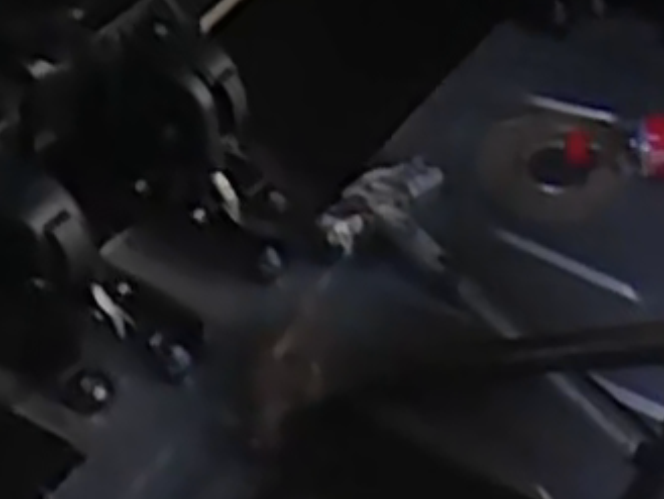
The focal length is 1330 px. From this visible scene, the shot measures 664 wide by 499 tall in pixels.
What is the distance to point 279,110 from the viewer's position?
151.4 centimetres

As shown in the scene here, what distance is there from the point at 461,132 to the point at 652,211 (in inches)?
7.56

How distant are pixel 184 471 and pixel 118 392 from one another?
92mm

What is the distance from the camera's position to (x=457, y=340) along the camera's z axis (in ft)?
3.278

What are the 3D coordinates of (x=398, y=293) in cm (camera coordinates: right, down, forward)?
(5.3, 3.5, 105.6)

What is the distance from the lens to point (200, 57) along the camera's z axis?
102.3 cm

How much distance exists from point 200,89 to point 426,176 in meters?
0.203

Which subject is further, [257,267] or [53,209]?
[257,267]

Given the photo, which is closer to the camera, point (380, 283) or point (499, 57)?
point (380, 283)

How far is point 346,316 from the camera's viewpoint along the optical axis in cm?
104.2

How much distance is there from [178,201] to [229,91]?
0.406 feet

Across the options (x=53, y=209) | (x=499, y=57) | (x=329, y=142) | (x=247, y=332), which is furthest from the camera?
(x=329, y=142)

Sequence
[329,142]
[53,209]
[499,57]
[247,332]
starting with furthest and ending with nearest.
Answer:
[329,142] → [499,57] → [247,332] → [53,209]

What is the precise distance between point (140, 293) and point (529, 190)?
342mm

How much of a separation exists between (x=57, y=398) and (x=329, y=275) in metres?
0.222

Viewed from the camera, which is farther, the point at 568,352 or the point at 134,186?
the point at 134,186

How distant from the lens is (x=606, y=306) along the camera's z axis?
3.428ft

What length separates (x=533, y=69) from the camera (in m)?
1.241

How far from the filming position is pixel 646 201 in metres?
1.122

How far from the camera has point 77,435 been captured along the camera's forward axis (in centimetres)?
100.5

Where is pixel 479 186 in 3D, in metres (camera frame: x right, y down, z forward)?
(0.126, -0.053, 1.136)

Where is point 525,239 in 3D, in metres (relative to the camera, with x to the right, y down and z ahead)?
(0.160, -0.008, 1.097)

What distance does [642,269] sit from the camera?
107.2cm
